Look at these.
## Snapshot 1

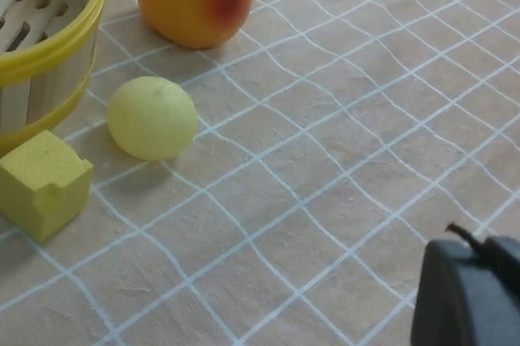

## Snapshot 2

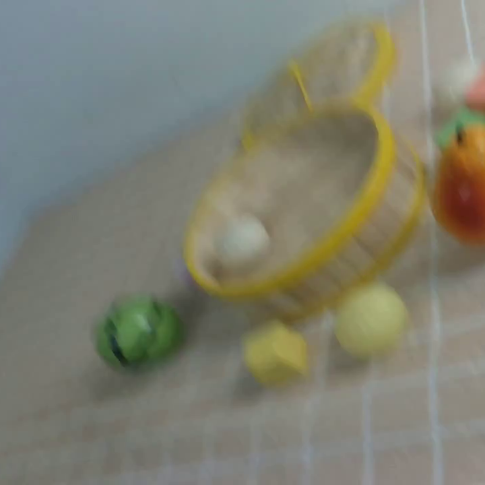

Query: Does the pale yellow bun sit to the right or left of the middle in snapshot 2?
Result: right
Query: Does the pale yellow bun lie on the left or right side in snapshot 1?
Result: left
